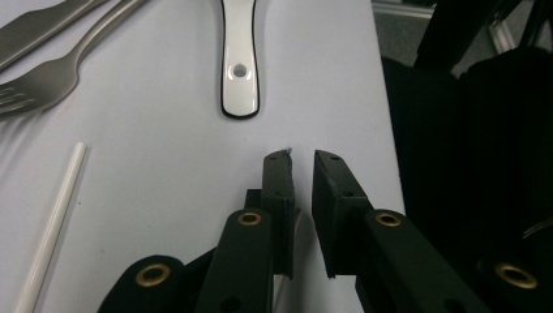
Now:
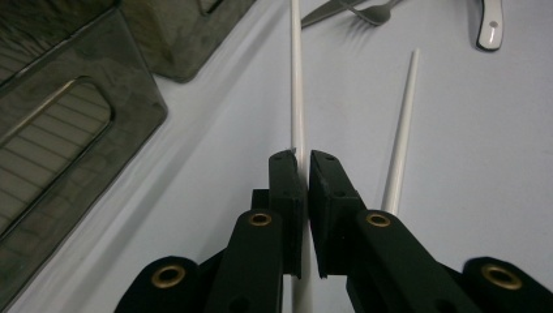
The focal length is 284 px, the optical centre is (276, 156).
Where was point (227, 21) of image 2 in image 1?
out of view
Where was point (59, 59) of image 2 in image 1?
out of view
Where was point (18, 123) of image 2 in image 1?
out of view
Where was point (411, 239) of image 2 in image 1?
on the gripper
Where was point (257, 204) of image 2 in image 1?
on the gripper
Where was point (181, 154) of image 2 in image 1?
out of view
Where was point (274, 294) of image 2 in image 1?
on the gripper
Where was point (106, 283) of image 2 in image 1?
out of view
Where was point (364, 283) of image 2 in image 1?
on the gripper
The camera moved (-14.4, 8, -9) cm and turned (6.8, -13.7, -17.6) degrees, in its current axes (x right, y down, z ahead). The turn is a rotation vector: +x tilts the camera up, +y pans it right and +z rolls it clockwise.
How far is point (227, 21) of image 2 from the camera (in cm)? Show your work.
In image 1: out of view, so can't triangulate
Estimated depth ≈ 22.4 cm
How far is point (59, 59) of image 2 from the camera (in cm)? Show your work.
In image 1: out of view, so can't triangulate
Estimated depth ≈ 11.4 cm
